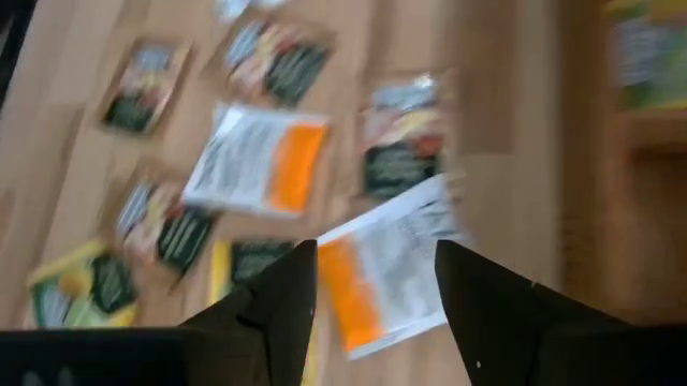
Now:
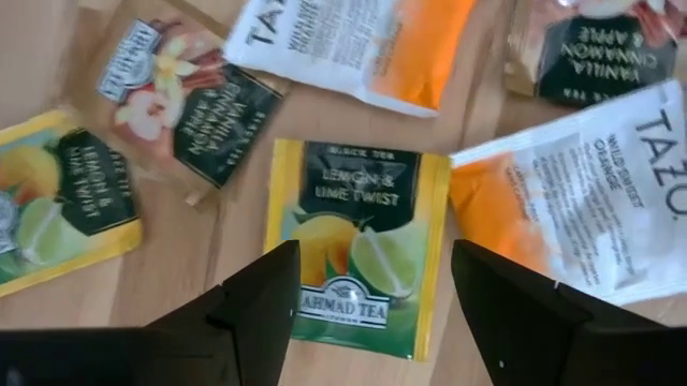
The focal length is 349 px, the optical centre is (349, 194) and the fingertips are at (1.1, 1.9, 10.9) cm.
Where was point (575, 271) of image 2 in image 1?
[394, 309]
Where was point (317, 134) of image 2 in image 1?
[237, 237]
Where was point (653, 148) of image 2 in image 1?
[430, 220]
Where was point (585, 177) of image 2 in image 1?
[395, 243]
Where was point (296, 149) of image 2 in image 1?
[226, 247]
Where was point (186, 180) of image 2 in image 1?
[163, 276]
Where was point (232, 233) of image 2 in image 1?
[190, 307]
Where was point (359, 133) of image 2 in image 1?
[261, 233]
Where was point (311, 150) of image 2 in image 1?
[235, 247]
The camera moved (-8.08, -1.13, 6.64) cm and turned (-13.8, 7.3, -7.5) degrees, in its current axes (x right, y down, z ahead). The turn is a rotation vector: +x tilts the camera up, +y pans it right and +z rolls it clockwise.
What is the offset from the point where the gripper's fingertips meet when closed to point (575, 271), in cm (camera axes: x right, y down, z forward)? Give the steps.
Match in image 1: (394, 309)
Lens distortion: small
Corrected for the turn = (394, 309) rotated by (13.8, -7.3, 7.5) degrees = (339, 223)
Shift in x = 339 - 575 = -236 px
Pixels from centre = 339 - 349 = -10 px
Depth = (focal length * move right - pixels from centre * move ahead) / shift = (349 * (-8.08) - (-10) * 6.64) / (-236) = (-2819.92 - (-66.4)) / (-236) = -2753.52 / (-236) = 11.7 cm
Right of the camera = (x - centre x) * depth / focal length = (575 - 349) * 11.7 / 349 = 7.6 cm
Down from the camera = (y - centre y) * depth / focal length = (271 - 194) * 11.7 / 349 = 2.6 cm
From the fingertips = (right, down, depth) - fingertips = (7.6, 2.6, 11.7) - (1.1, 1.9, 10.9) = (6.5, 0.7, 0.8) cm
If I closed now, would that point be between the fingertips? no
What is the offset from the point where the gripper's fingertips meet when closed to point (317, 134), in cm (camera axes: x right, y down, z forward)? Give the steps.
Match in image 1: (237, 237)
Lens distortion: small
Corrected for the turn = (237, 237) rotated by (13.8, -7.3, 7.5) degrees = (186, 134)
Shift in x = 186 - 317 = -131 px
Pixels from centre = 186 - 349 = -163 px
Depth = (focal length * move right - pixels from centre * move ahead) / shift = (349 * (-8.08) - (-163) * 6.64) / (-131) = (-2819.92 - (-1082.32)) / (-131) = -1737.6 / (-131) = 13.3 cm
Right of the camera = (x - centre x) * depth / focal length = (317 - 349) * 13.3 / 349 = -1.2 cm
Down from the camera = (y - centre y) * depth / focal length = (134 - 194) * 13.3 / 349 = -2.3 cm
From the fingertips = (right, down, depth) - fingertips = (-1.2, -2.3, 13.3) - (1.1, 1.9, 10.9) = (-2.3, -4.2, 2.4) cm
If I closed now, would that point be between the fingertips? no
